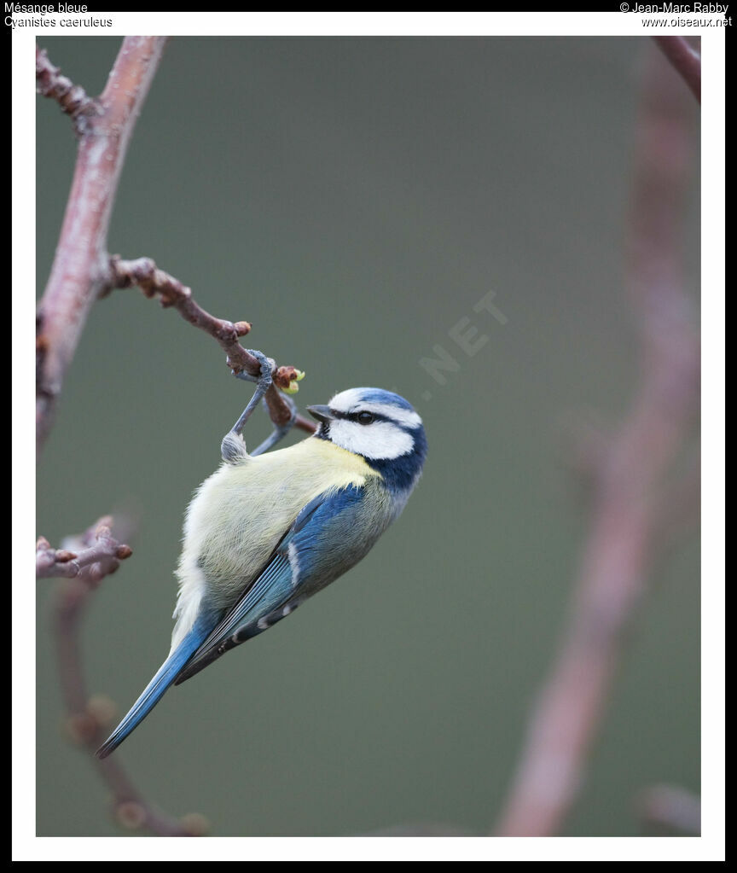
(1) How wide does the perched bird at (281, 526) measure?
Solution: roughly 4 centimeters
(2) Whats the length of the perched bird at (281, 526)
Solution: roughly 11 centimeters
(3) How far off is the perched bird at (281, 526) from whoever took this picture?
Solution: roughly 30 centimeters
